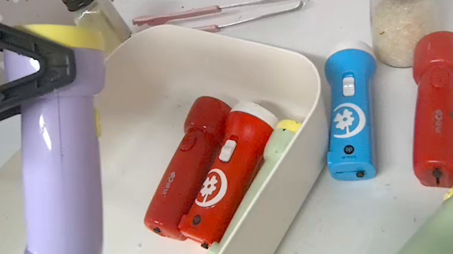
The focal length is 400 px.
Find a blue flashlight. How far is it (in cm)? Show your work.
Pixel: (351, 65)
Edges: (350, 42), (350, 180)
Apparent span = 180 − 42 = 138 px
Real span ≈ 11.7 cm
Depth = focal length × real span ÷ apparent span = 400 × 11.7 ÷ 138 = 33.9 cm
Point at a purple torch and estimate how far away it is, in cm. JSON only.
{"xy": [58, 116], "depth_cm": 18.6}
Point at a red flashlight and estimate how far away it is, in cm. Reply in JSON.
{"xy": [440, 70], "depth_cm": 31.7}
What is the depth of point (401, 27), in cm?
34.9
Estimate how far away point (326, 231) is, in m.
0.307
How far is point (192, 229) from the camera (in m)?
0.306
